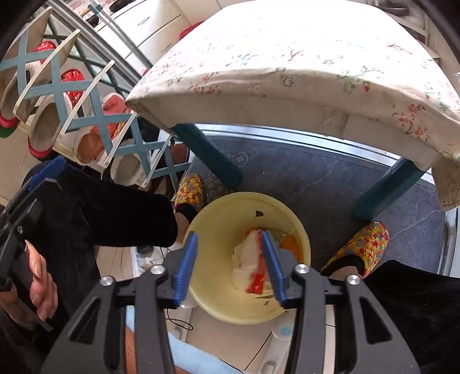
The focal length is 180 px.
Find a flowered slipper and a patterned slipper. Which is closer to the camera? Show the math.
Flowered slipper: pixel (368, 244), depth: about 31.0 cm
Patterned slipper: pixel (190, 192), depth: about 57.0 cm
Comparison: 31.0 < 57.0
Answer: flowered slipper
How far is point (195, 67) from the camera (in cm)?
17.9
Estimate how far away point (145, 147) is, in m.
0.486
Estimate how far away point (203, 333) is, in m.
0.445
